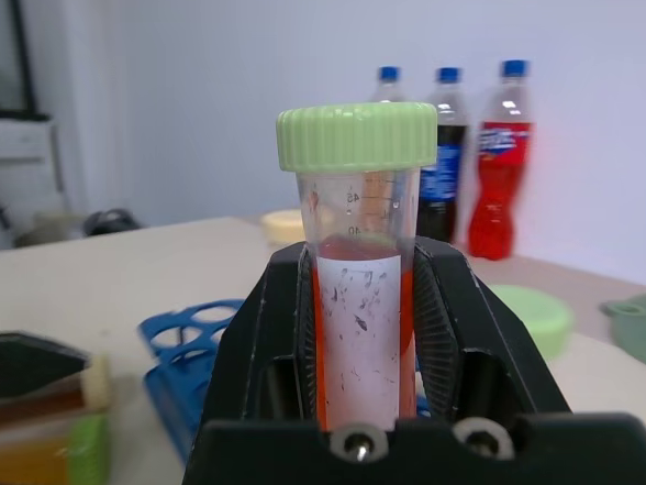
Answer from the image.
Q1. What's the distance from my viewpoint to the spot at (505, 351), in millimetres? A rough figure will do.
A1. 65

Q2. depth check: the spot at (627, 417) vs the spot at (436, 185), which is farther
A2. spot at (436, 185)

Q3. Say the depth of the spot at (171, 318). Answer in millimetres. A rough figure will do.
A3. 281

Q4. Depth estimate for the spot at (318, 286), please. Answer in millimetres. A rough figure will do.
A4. 91

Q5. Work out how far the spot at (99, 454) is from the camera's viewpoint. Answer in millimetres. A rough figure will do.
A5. 208

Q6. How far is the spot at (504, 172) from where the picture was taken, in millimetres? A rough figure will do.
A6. 549

